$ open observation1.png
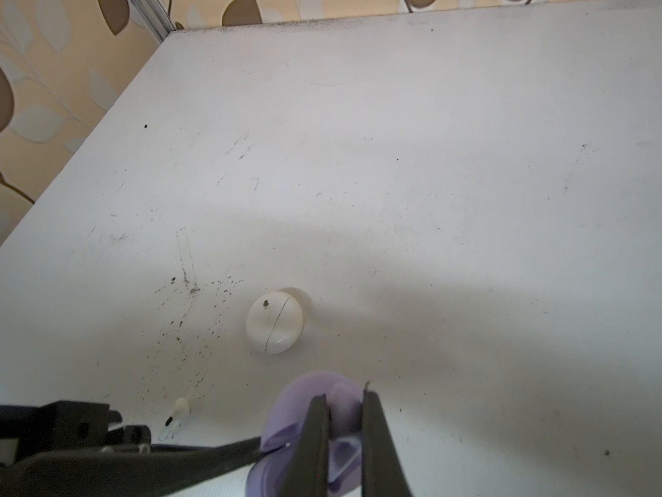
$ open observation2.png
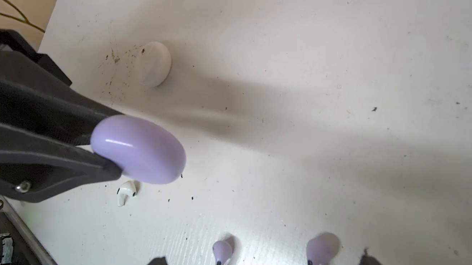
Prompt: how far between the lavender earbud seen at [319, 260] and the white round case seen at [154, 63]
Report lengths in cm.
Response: ~24.2 cm

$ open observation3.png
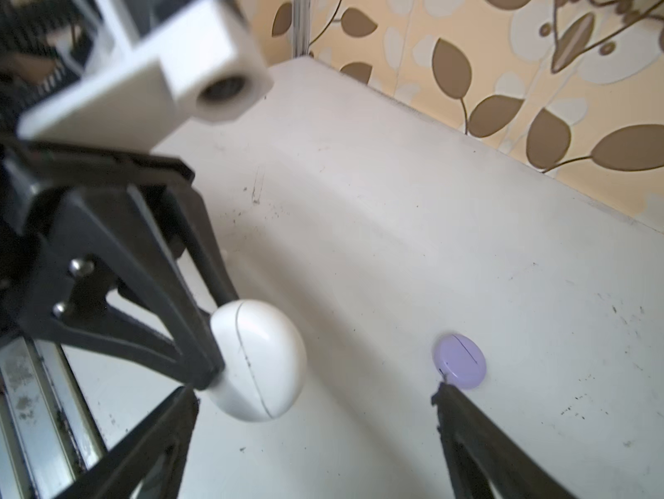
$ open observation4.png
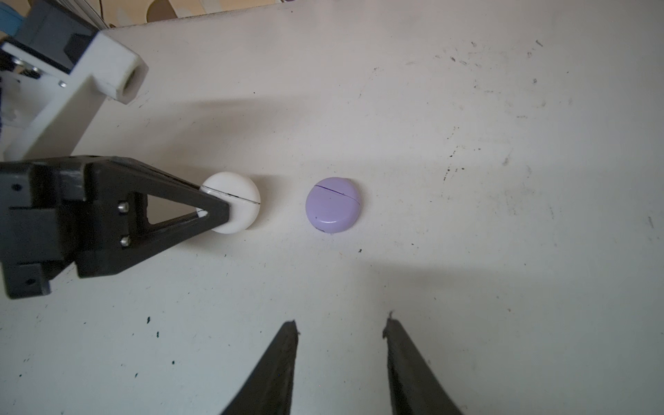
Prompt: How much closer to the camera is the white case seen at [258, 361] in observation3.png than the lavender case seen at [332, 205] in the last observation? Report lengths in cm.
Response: 8.8 cm

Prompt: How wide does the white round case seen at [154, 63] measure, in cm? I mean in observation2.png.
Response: ~3.9 cm

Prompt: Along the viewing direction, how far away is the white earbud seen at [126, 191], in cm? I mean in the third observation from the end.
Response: ~25.4 cm

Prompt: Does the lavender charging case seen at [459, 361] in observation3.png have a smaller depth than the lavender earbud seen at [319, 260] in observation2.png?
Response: no

